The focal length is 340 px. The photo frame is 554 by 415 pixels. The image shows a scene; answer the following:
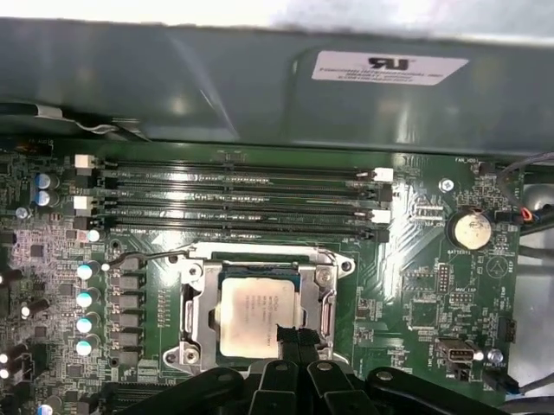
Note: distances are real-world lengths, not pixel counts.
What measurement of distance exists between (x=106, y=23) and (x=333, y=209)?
0.463 feet

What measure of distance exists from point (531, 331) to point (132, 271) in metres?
0.240

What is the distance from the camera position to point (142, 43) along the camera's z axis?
0.237 ft

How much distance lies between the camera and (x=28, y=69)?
0.311 feet

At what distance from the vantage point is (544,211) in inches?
7.85

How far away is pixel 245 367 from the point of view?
188 millimetres

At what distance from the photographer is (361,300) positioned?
0.629ft

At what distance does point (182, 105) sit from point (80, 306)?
13.7 cm

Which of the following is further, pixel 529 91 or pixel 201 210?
pixel 201 210

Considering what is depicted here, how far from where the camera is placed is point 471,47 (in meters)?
0.064

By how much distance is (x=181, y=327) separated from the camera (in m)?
0.185

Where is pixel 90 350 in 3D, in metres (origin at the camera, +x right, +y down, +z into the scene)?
(-0.100, 0.075, 0.183)

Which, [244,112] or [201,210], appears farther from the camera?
[201,210]

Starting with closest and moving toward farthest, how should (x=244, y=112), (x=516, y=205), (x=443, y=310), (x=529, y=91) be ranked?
(x=529, y=91), (x=244, y=112), (x=516, y=205), (x=443, y=310)

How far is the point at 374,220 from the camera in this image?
172mm

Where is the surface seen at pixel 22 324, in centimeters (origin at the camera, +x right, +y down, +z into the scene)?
(-14.2, 6.3, 19.0)

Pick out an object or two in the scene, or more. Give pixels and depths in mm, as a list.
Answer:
- cpu (258, 313): 183 mm
- green motherboard (407, 286): 192 mm
- coin battery (473, 229): 184 mm

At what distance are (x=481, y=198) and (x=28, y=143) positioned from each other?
24.2 centimetres
